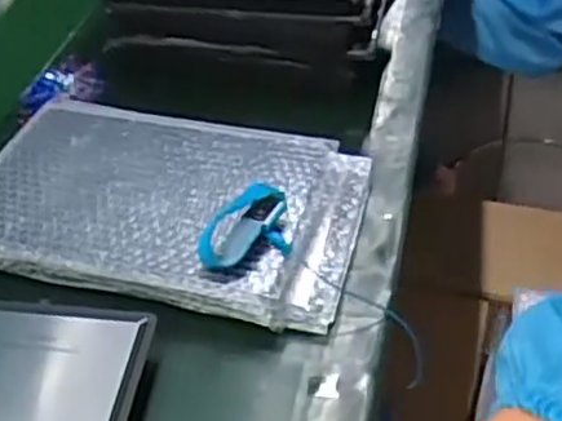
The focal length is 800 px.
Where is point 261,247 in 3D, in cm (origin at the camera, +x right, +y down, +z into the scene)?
(-1.4, 2.6, 55.6)

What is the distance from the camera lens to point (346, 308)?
21.73 inches

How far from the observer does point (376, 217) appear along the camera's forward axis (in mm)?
631

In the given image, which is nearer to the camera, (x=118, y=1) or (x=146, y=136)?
(x=146, y=136)

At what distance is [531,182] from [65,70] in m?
1.353

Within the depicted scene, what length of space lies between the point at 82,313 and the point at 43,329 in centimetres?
2.7

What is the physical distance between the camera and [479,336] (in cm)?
125.4

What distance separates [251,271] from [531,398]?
0.690 ft

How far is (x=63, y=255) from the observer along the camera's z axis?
558 mm

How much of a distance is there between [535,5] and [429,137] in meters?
0.514

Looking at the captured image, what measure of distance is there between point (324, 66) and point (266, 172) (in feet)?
0.553

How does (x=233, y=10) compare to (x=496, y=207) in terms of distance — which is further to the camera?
(x=496, y=207)

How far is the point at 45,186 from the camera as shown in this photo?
1.996 ft

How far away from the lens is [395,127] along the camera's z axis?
71.9cm

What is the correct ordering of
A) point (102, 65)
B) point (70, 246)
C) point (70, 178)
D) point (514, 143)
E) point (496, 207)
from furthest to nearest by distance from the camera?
point (514, 143) > point (496, 207) > point (102, 65) > point (70, 178) > point (70, 246)

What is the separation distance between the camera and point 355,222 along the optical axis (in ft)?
2.030

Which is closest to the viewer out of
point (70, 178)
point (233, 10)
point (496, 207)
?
point (70, 178)

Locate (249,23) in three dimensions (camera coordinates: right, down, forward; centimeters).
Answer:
(-2.8, -16.9, 72.0)

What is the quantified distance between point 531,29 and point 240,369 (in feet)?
2.815

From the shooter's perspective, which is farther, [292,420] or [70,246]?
[70,246]

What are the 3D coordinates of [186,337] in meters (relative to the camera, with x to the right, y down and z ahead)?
(-0.067, 0.090, 0.560)

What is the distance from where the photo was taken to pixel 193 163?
0.626 meters

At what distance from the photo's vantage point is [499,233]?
1.294 metres
